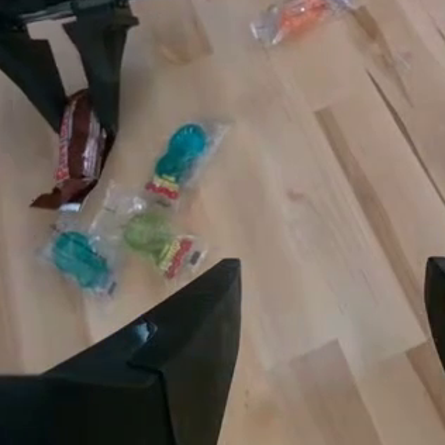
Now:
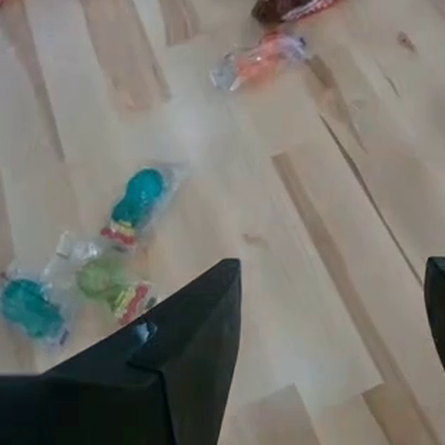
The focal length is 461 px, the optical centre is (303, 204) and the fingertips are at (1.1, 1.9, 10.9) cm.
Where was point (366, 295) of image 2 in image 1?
[411, 253]
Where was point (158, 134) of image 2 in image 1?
[199, 88]
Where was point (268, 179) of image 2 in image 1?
[311, 134]
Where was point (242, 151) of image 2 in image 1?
[285, 106]
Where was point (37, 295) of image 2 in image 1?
[86, 246]
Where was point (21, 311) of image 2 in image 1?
[72, 262]
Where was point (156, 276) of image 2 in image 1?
[199, 230]
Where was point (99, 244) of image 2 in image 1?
[144, 198]
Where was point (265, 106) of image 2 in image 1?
[308, 59]
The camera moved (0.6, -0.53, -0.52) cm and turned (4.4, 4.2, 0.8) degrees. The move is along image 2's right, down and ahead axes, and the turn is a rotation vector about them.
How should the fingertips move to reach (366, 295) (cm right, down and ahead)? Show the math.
Match in image 1: (411, 253)
Lens distortion: small, but the shift is too small to rely on once the turn is undone
Depth by eye ~ 26.5 cm
Right of the camera = (x - centre x) * depth / focal length = (366 - 303) * 26.5 / 461 = 3.6 cm
Down from the camera = (y - centre y) * depth / focal length = (295 - 204) * 26.5 / 461 = 5.2 cm
Offset = (right, down, depth) - fingertips = (3.6, 5.2, 26.5) - (1.1, 1.9, 10.9) = (2.5, 3.3, 15.6) cm
If I closed now, would that point be between the fingertips? no
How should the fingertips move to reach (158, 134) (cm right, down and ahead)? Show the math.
Match in image 1: (199, 88)
Lens distortion: small
Without the rotation = (199, 88) rotated by (-4.4, -4.2, -0.8) degrees = (163, 125)
Parallax in y = 125 - 134 = -9 px, too small to triangulate
Depth by eye ~ 32.5 cm
Right of the camera = (x - centre x) * depth / focal length = (158 - 303) * 32.5 / 461 = -10.2 cm
Down from the camera = (y - centre y) * depth / focal length = (134 - 204) * 32.5 / 461 = -4.9 cm
Offset = (right, down, depth) - fingertips = (-10.2, -4.9, 32.5) - (1.1, 1.9, 10.9) = (-11.3, -6.8, 21.6) cm
If I closed now, would that point be between the fingertips? no
